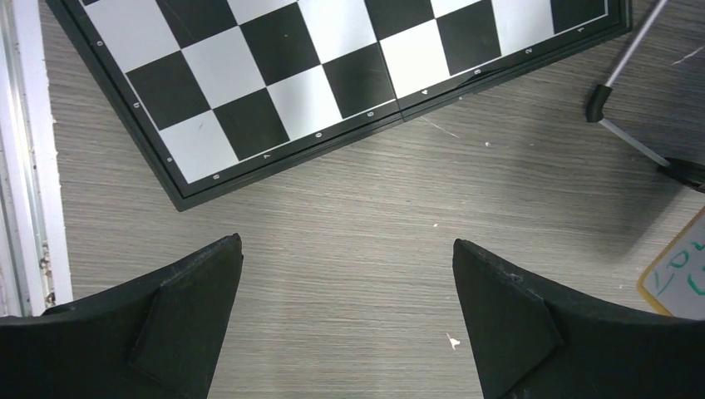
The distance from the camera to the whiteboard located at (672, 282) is 275 millimeters.
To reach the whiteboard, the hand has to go right.
